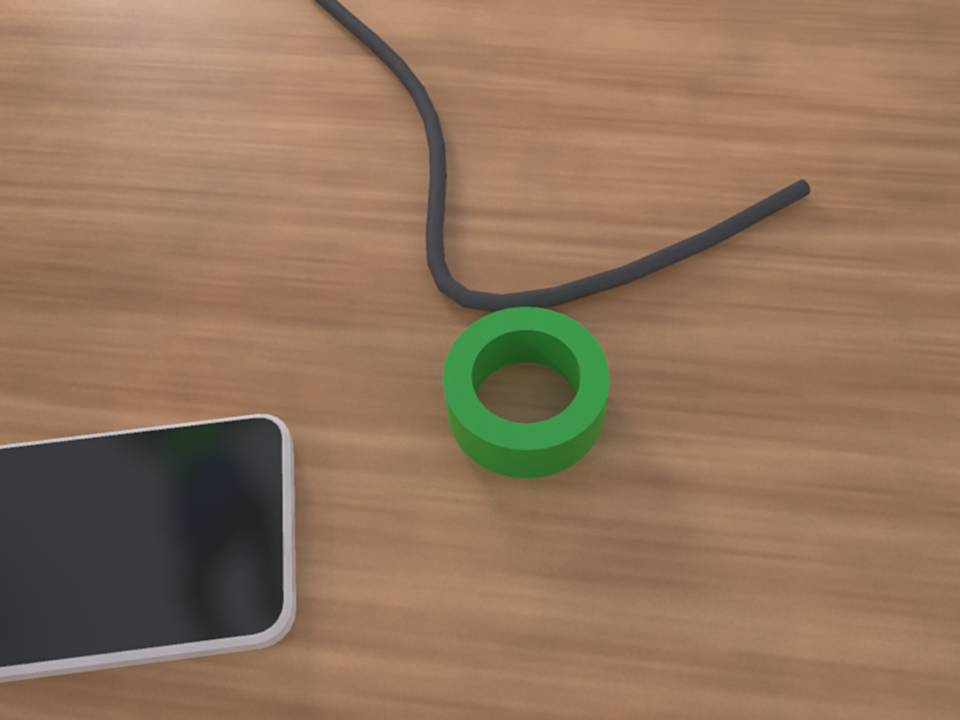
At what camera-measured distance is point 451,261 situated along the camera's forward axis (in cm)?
32.3

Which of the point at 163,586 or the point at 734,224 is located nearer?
the point at 163,586

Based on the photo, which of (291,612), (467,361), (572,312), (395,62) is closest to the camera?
(291,612)

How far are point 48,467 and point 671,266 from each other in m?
0.21

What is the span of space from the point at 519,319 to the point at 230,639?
12.2cm

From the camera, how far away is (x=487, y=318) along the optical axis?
28.7 cm

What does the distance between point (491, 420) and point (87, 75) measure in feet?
0.78

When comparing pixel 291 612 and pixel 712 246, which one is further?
pixel 712 246

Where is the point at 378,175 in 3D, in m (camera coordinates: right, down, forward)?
(-0.037, -0.068, 0.345)

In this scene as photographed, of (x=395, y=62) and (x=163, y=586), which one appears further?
(x=395, y=62)

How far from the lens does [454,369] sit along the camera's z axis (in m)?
0.28

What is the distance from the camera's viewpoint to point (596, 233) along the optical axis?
32.7 cm

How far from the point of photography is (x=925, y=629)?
0.826 feet

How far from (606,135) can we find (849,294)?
0.347 ft

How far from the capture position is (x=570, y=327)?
0.932ft

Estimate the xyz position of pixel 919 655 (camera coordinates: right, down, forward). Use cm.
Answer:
(11.6, 7.8, 24.8)

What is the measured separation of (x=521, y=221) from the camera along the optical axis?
331mm

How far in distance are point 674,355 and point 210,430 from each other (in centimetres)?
14.5

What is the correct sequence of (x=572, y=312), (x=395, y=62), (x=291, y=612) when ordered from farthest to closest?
1. (x=395, y=62)
2. (x=572, y=312)
3. (x=291, y=612)

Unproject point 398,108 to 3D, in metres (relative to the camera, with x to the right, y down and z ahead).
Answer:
(-0.031, -0.097, 0.364)

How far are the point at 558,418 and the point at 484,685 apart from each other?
0.246ft

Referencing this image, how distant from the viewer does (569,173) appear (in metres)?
0.34

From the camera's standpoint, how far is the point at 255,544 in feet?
0.86
